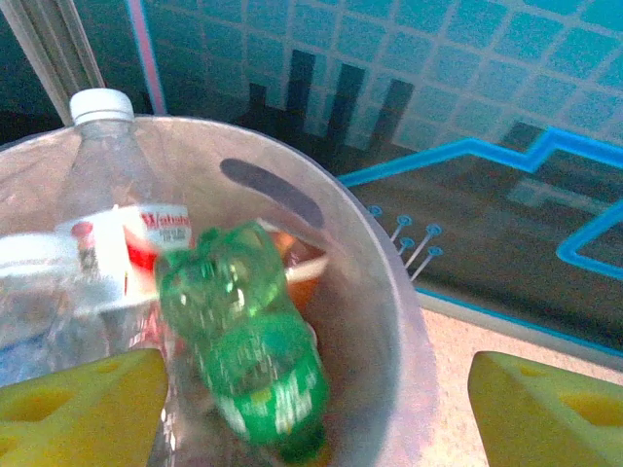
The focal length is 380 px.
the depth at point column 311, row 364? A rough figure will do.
about 19 cm

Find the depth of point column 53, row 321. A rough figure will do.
about 19 cm

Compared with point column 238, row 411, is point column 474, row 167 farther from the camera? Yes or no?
yes

